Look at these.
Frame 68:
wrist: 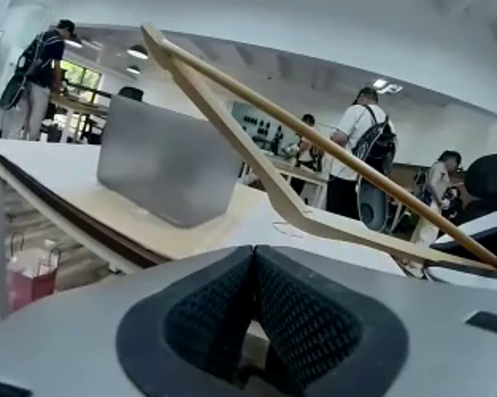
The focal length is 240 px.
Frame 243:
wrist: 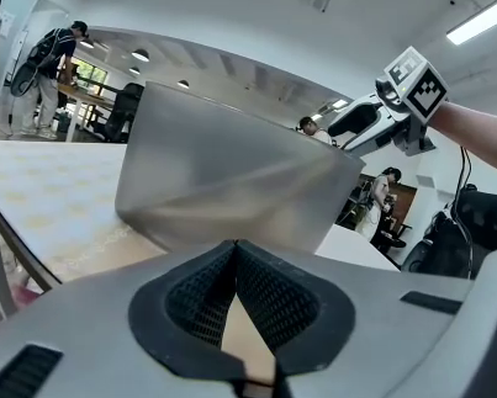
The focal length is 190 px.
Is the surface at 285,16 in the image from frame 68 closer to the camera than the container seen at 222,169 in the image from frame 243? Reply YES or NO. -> NO.
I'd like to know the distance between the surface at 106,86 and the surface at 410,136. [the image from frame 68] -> About 816 cm.
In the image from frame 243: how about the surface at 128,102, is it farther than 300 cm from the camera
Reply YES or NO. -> NO.
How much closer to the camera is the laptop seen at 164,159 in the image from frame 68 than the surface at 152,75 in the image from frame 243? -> 403 cm.
